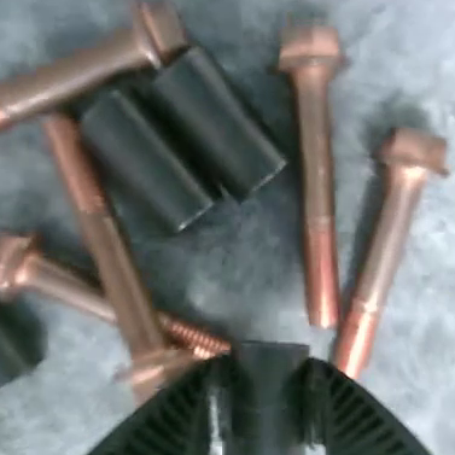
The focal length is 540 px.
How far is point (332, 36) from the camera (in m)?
0.122
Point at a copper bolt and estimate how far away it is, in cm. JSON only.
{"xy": [310, 54], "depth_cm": 12.4}
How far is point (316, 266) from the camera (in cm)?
13.9
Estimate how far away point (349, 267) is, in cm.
14.6
